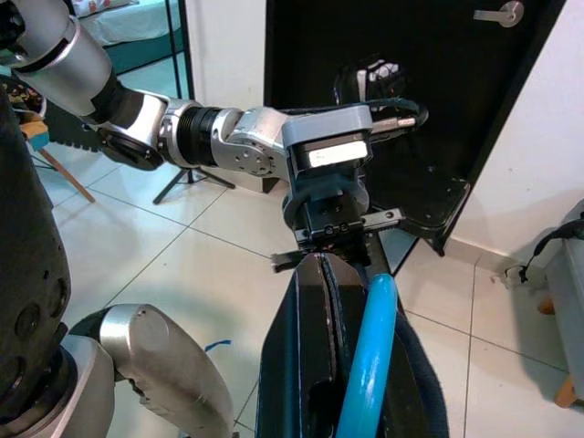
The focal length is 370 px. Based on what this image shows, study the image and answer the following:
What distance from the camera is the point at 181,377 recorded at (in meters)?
0.460

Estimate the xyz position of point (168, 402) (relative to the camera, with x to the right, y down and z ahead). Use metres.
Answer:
(-0.154, 0.238, 0.466)

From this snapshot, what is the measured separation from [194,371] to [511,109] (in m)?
1.056

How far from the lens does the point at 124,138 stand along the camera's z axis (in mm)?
362

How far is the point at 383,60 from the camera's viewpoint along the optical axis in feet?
3.360

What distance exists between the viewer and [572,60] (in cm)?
93.0

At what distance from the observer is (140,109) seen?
36.7 centimetres

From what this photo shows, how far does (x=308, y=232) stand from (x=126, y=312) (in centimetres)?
27.9

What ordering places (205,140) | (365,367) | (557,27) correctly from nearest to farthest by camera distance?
1. (365,367)
2. (205,140)
3. (557,27)

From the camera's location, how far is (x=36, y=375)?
278 millimetres

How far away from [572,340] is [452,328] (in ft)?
0.979

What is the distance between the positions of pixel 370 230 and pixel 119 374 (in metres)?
0.342

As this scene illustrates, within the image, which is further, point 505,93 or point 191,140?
point 505,93

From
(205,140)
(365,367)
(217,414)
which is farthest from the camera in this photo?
(217,414)

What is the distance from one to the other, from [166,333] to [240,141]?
0.264 meters

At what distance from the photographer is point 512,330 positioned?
113.2 centimetres

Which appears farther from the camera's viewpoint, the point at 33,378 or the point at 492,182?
the point at 492,182

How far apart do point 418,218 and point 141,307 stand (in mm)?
783

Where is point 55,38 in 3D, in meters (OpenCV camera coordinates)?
(-0.181, -0.136, 0.284)

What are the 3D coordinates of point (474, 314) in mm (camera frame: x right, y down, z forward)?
(593, 317, 1172)

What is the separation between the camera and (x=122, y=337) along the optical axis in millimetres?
417

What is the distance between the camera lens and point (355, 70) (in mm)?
967

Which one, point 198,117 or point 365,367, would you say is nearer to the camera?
point 365,367
